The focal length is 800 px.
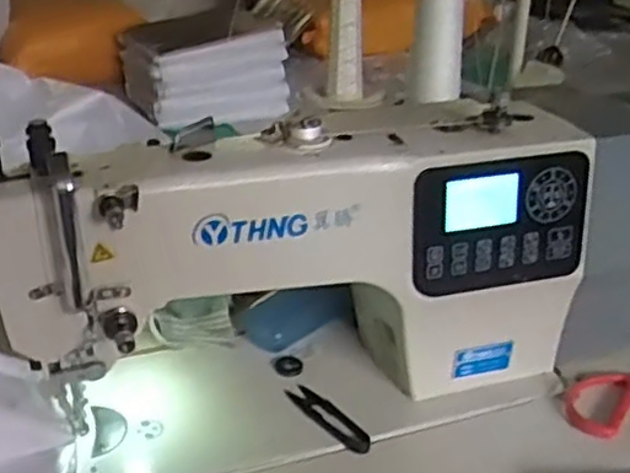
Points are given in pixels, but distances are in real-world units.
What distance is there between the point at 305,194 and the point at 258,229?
0.04 meters

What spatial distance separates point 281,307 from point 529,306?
0.748ft

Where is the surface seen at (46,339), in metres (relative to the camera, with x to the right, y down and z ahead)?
(-0.191, 0.073, 0.567)

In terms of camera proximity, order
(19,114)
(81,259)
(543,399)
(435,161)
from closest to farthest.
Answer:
(81,259) → (435,161) → (543,399) → (19,114)

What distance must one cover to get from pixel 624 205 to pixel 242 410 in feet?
1.31

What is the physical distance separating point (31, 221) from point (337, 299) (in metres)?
0.32

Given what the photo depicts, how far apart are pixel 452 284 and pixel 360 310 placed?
13.4cm

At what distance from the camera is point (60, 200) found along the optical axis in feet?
1.63

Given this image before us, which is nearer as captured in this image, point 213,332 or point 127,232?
point 127,232

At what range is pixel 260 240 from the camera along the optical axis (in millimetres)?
581

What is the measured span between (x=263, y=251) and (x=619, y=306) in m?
0.39

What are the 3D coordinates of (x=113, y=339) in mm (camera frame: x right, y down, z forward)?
(-140, 72, 557)

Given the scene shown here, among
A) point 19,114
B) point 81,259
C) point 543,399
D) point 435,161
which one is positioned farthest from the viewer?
point 19,114

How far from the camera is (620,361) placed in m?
0.76

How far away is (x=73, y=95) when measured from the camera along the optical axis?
174.7cm

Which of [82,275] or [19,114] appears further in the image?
[19,114]

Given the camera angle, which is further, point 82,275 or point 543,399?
point 543,399

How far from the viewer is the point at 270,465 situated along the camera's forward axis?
0.68 meters

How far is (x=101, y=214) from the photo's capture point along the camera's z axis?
0.53 m

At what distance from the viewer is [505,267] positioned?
0.65 metres

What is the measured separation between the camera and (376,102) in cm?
110.7

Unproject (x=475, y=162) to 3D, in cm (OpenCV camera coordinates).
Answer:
(11.9, -5.5, 60.1)

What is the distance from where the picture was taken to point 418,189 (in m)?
0.61
